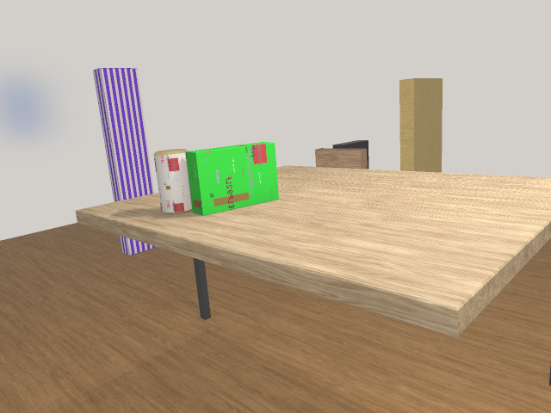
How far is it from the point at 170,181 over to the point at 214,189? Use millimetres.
88
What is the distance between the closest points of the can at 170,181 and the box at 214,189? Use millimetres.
7
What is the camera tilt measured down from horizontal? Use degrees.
13
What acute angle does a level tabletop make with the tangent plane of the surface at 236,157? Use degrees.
90
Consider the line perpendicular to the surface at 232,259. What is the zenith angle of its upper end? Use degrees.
90
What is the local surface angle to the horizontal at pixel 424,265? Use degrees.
0
